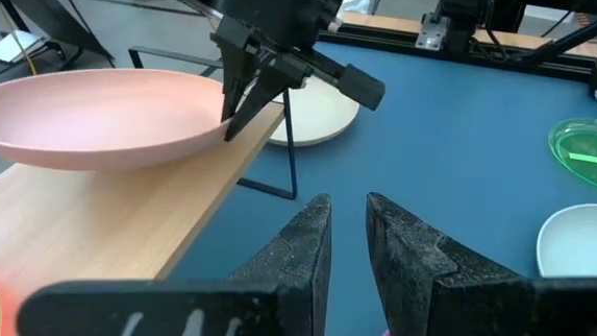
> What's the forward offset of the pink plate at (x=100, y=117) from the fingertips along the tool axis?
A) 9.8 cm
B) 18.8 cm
B) 18.8 cm
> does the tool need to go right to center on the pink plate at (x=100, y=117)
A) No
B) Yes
A) No
